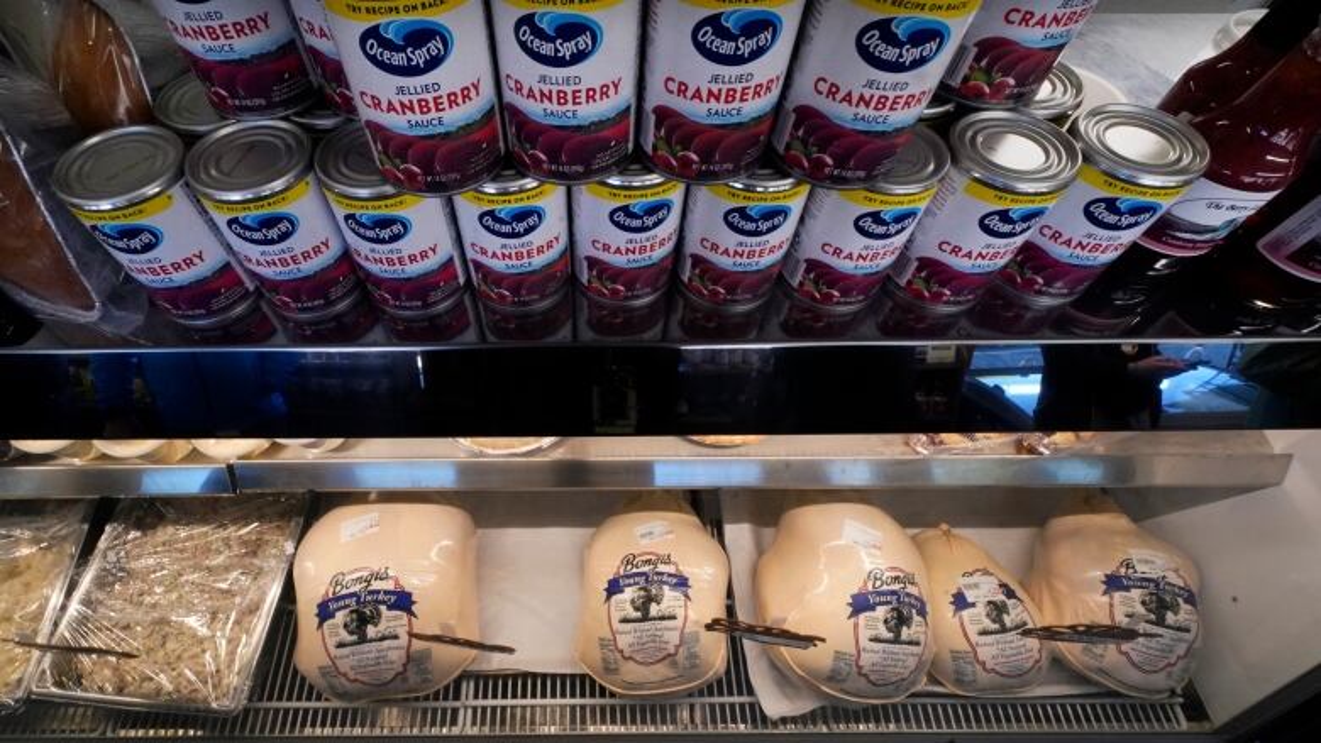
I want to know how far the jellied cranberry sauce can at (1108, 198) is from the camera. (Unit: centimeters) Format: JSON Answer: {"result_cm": 52.6}
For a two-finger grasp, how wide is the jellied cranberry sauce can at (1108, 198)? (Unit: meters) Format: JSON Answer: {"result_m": 0.065}
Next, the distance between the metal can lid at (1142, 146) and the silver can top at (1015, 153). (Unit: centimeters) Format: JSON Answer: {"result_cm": 7.2}
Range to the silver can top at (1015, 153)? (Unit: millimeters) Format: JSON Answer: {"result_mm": 529}
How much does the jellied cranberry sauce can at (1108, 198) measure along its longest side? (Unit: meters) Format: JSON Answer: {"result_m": 0.129}
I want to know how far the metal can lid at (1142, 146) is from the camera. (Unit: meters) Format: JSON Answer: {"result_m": 0.533}
